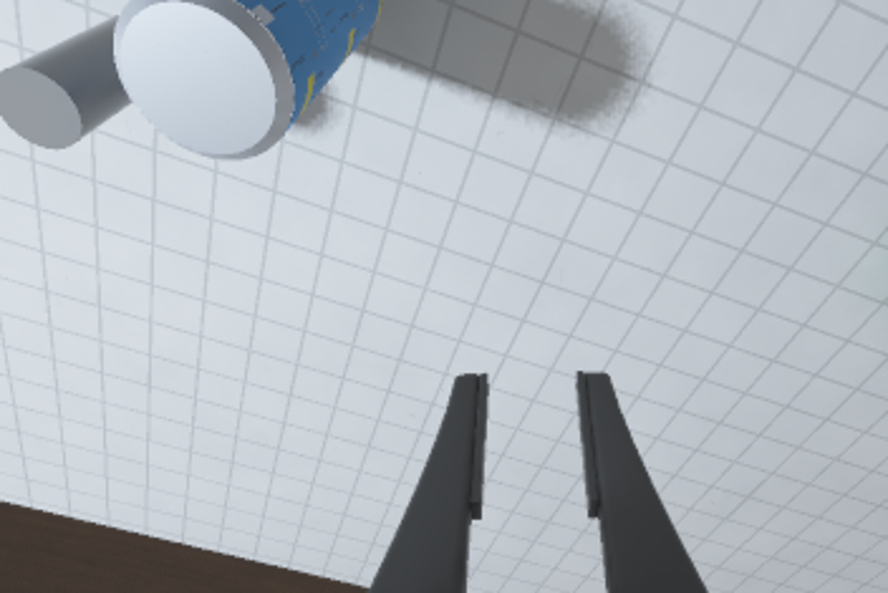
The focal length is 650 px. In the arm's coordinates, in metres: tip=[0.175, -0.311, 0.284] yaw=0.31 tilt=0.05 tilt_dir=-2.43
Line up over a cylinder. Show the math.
Cylinder: at (64, 89)
Where the gripper would land: (548, 44)
Offset right in the picture ≈ -0.181 m
Offset up in the picture ≈ 0.012 m (measured parallel to the ground, though from here the point appears below the landing spot)
Picture right, in the arm's axes = (cos(yaw), sin(yaw)) = (cos(0.31), sin(0.31)) = (0.952, 0.305)
Picture up, in the arm's axes = (-sin(yaw), cos(yaw)) = (-0.305, 0.952)
Move = offset right × picture right + offset up × picture up = -0.181 × (0.952, 0.305) + 0.012 × (-0.305, 0.952) = (-0.176, -0.044) m
New position = tip + move = (0.175, -0.311) + (-0.176, -0.044) = (-0.001, -0.355) m
Distance to move = √((-0.176)² + (-0.044)²) = 0.181 m
Lined up to begin with (within 0.02 m)? 0.181 ≥ 0.02, so no
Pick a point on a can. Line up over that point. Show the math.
Can: at (248, 36)
Where the gripper would land: (548, 44)
Offset right in the picture ≈ -0.083 m
Offset up in the picture ≈ 0.041 m
Picture right, in the arm's axes = (cos(yaw), sin(yaw)) = (cos(0.31), sin(0.31)) = (0.952, 0.305)
Picture up, in the arm's axes = (-sin(yaw), cos(yaw)) = (-0.305, 0.952)
Move = offset right × picture right + offset up × picture up = -0.083 × (0.952, 0.305) + 0.041 × (-0.305, 0.952) = (-0.092, 0.014) m
New position = tip + move = (0.175, -0.311) + (-0.092, 0.014) = (0.083, -0.297) m
Distance to move = √((-0.092)² + 0.014²) = 0.093 m
Lined up to begin with (within 0.02 m)? 0.093 ≥ 0.02, so no
